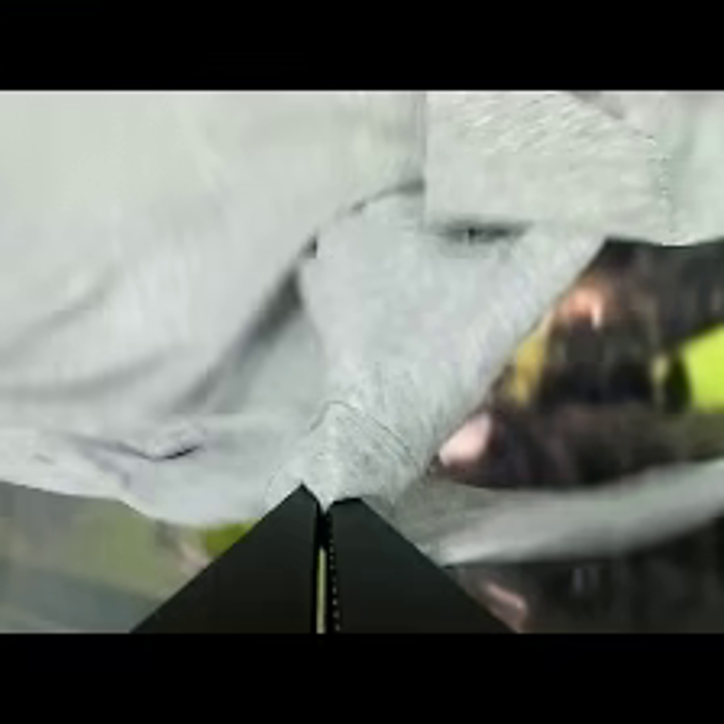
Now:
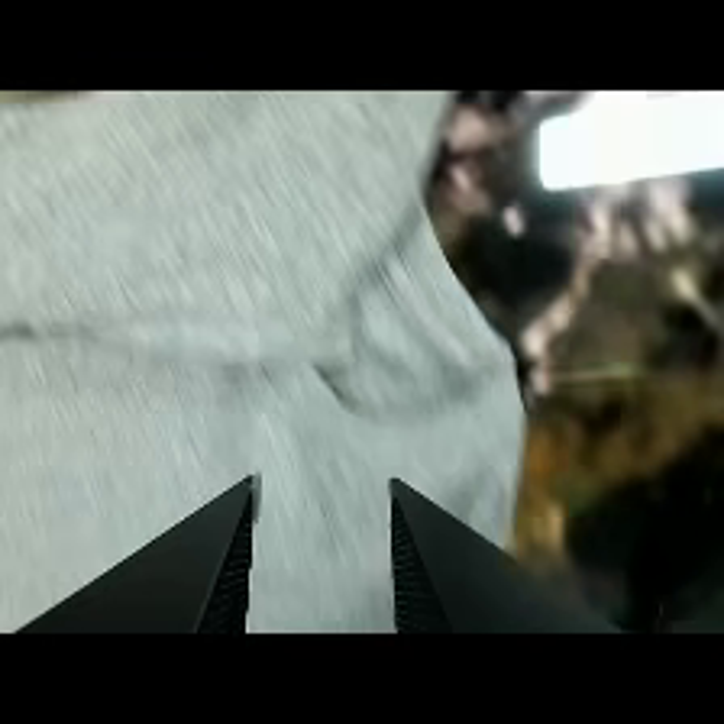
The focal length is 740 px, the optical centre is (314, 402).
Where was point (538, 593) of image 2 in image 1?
on the gripper
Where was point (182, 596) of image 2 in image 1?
on the gripper
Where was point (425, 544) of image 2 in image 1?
on the gripper
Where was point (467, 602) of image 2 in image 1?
on the gripper
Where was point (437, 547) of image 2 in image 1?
on the gripper
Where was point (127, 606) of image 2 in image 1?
on the gripper
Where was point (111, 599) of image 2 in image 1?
on the gripper
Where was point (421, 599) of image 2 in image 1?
on the gripper
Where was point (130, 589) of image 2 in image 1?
on the gripper
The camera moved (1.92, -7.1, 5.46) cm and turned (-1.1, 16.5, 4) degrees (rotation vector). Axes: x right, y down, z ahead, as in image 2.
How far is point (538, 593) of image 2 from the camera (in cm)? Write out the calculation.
In image 1: it moves with the camera, so can't triangulate
Estimated depth ≈ 13.3 cm
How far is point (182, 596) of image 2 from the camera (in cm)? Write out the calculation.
In image 1: it moves with the camera, so can't triangulate
Estimated depth ≈ 13.1 cm
